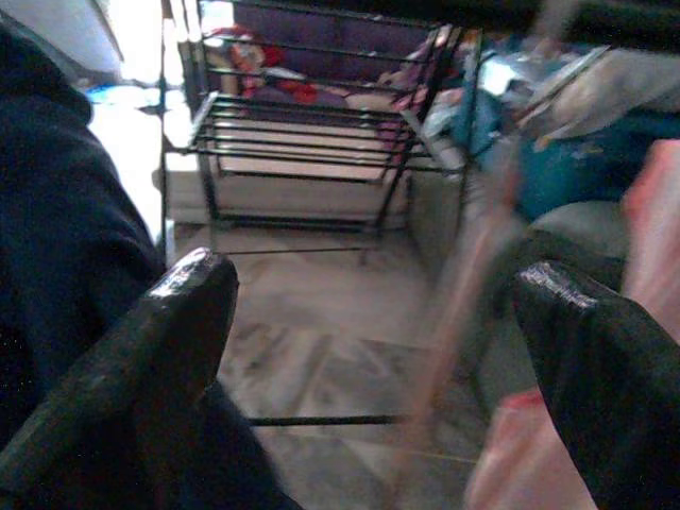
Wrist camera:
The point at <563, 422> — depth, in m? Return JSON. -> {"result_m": 0.081}
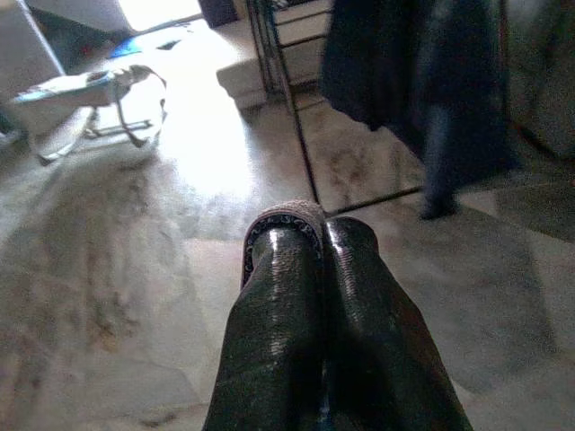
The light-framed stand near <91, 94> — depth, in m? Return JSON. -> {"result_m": 1.288}
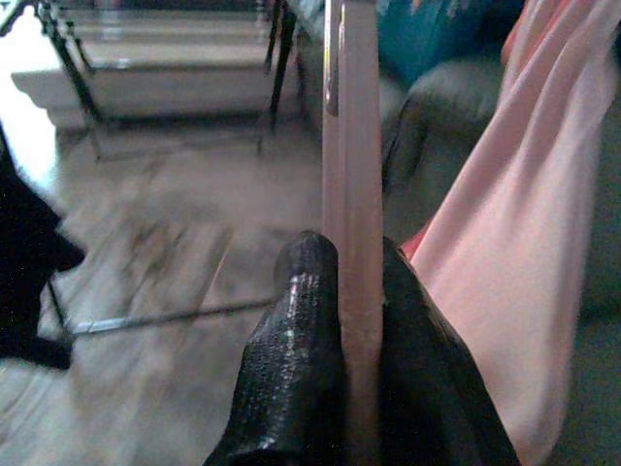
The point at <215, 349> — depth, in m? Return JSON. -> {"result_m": 0.804}
